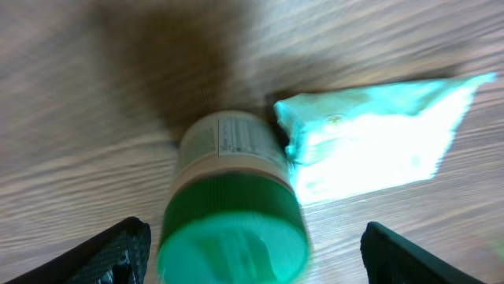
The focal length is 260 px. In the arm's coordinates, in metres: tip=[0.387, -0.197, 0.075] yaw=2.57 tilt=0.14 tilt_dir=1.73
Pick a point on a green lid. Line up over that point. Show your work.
Green lid: pixel (235, 239)
Going straight down, the gripper lands at: (250, 233)
Gap right in the picture ≈ -0.006 m
Gap up in the picture ≈ -0.003 m
Picture right, in the arm's axes = (cos(yaw), sin(yaw)) = (cos(2.57), sin(2.57)) = (-0.841, 0.541)
Picture up, in the arm's axes = (-sin(yaw), cos(yaw)) = (-0.541, -0.841)
Move = gap right × picture right + gap up × picture up = -0.006 × (-0.841, 0.541) + (-0.003) × (-0.541, -0.841) = (0.007, -0.001) m
Goal = tip + move = (0.387, -0.197) + (0.007, -0.001) = (0.394, -0.198) m
Distance to move = √(0.007² + (-0.001)²) = 0.007 m
Lined up before the move (within 0.02 m)? 0.007 < 0.02, so yes
